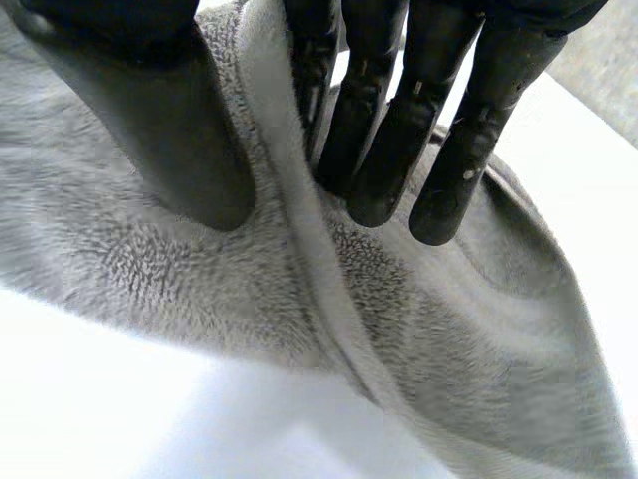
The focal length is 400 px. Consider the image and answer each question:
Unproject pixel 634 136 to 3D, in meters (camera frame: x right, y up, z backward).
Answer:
(0.435, 0.142, -0.541)

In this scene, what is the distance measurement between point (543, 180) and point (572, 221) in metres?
0.053

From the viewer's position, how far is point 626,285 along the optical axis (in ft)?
1.205

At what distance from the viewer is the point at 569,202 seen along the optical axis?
0.416m

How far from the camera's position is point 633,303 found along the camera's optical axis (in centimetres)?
35.8

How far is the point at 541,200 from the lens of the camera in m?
0.405

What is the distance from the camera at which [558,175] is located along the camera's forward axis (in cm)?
43.7

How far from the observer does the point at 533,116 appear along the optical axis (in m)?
0.489

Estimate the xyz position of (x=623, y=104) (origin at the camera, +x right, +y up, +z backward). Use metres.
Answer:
(0.419, 0.186, -0.539)

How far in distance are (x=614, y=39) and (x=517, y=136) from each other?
235 mm

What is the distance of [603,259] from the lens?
0.379 metres

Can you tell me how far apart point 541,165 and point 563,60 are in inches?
9.96

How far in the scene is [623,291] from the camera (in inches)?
14.28

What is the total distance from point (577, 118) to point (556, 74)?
10.5cm

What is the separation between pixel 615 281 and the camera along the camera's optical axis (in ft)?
1.204

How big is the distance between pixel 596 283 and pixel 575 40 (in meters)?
0.394

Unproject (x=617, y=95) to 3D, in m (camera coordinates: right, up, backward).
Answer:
(0.412, 0.199, -0.541)
